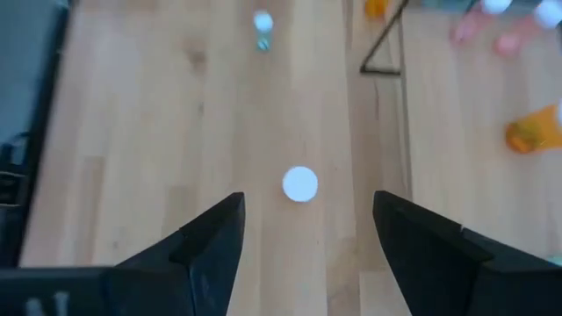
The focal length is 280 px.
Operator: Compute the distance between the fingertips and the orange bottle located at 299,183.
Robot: roughly 0.261 m
